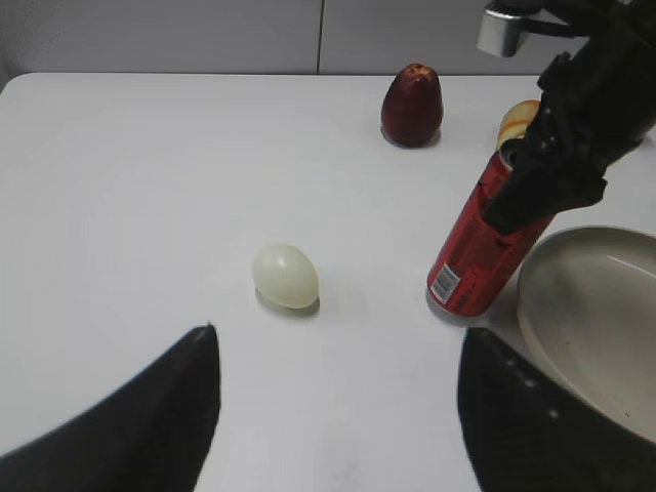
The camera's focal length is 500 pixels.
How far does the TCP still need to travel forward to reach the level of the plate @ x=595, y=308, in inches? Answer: 10.0 inches forward.
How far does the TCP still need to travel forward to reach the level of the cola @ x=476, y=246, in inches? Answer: 8.4 inches forward.
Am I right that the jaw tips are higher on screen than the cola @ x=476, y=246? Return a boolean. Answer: False.
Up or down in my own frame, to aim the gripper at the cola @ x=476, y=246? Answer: It's down in the gripper's frame.
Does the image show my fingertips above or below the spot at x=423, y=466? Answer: The fingertips appear above the spot at x=423, y=466 in the image.
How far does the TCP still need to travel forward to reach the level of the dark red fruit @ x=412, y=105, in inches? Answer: 16.9 inches forward.
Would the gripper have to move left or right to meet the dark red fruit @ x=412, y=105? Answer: Right!
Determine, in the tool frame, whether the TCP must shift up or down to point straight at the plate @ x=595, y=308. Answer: It's down in the gripper's frame.
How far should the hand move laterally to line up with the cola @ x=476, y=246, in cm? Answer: Close to 9.5 centimetres right.
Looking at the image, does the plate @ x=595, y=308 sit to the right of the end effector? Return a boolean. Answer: true
